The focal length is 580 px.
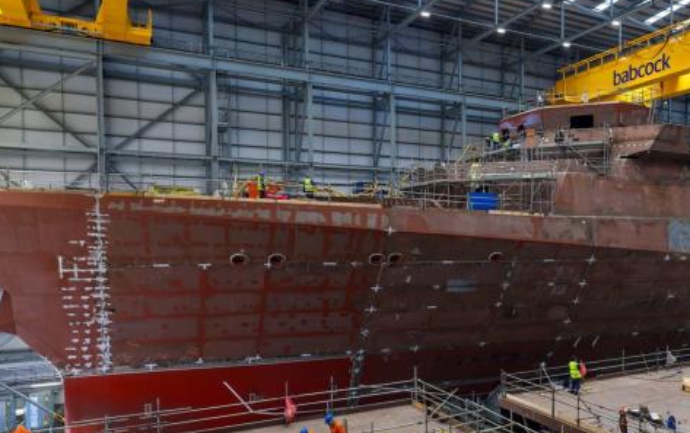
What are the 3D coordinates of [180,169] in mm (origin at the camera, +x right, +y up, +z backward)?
(-6041, 1803, -25378)

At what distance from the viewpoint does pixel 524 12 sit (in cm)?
2201

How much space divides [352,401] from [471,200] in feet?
16.3

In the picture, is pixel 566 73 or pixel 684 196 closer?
pixel 684 196

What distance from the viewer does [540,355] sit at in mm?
13791

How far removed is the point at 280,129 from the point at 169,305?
52.0 ft

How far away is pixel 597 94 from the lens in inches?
853

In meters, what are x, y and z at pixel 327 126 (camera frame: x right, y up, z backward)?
(-0.46, 4.07, -27.51)

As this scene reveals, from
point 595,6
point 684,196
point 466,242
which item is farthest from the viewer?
point 595,6

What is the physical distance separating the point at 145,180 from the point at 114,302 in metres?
13.7

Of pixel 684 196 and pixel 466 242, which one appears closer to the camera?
pixel 466 242

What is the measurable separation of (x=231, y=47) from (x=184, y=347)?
56.5 feet

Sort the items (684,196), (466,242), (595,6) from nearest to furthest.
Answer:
(466,242) → (684,196) → (595,6)

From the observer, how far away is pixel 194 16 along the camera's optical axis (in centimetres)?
2618

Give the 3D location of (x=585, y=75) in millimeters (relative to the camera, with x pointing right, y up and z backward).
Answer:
(9870, 5831, -22459)

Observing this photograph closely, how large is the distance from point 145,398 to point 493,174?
29.7 ft

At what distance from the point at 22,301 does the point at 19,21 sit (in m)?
12.2

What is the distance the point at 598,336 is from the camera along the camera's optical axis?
1391 cm

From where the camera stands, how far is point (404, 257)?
11.8 m

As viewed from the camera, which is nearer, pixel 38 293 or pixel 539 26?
pixel 38 293

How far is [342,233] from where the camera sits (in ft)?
37.6

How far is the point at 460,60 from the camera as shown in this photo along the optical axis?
26920mm

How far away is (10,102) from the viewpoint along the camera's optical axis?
2399cm
